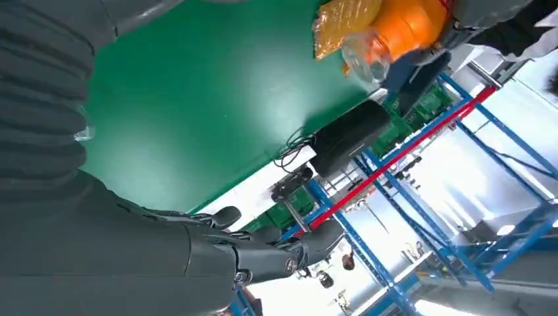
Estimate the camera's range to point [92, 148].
36.3 cm
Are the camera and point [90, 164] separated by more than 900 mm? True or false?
false
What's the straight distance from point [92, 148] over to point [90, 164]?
3.5 cm
